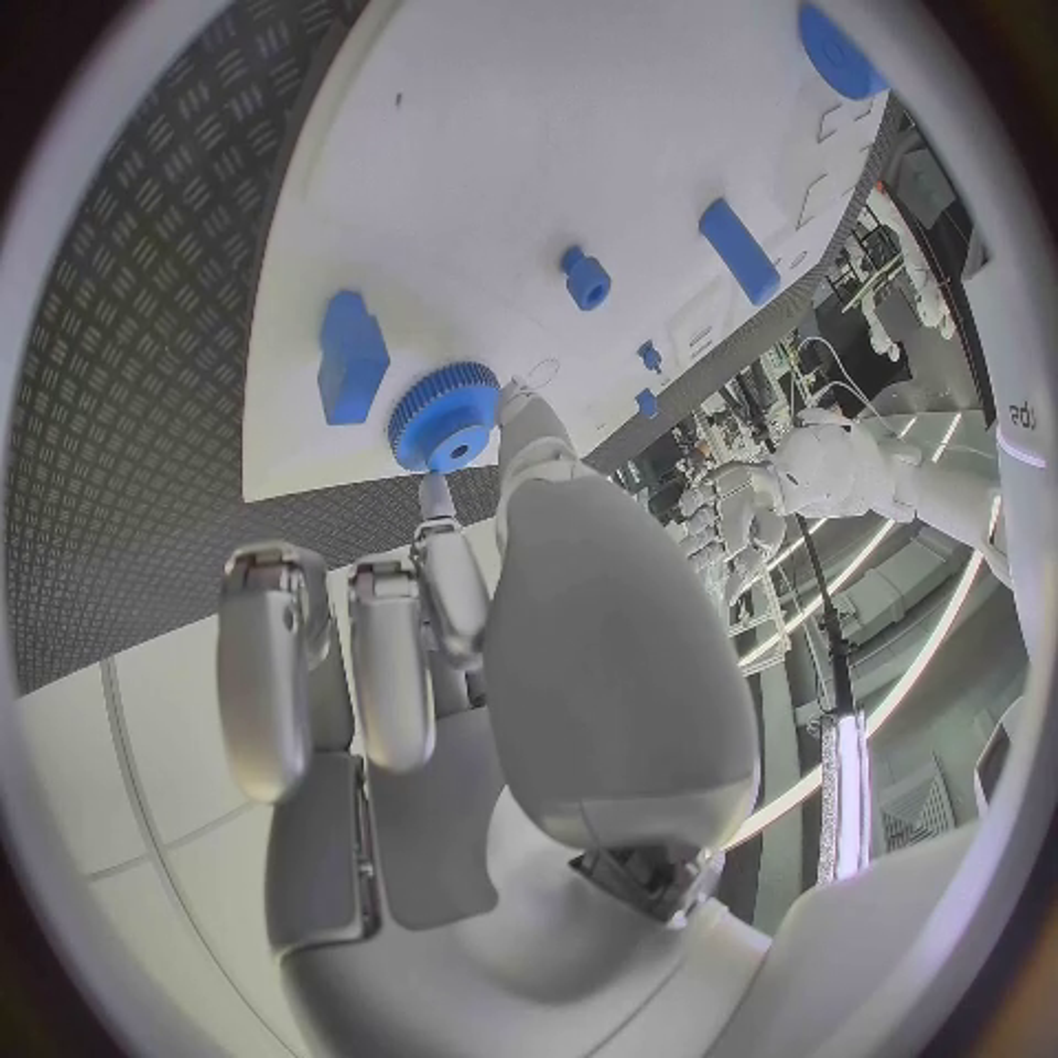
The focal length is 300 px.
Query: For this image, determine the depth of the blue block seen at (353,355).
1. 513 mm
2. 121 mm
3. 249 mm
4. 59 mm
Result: 4
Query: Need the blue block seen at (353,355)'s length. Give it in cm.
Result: 3.1 cm.
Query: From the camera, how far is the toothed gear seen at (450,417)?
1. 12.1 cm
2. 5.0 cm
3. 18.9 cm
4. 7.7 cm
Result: 1
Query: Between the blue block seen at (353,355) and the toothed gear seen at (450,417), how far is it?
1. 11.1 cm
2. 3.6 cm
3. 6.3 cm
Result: 3
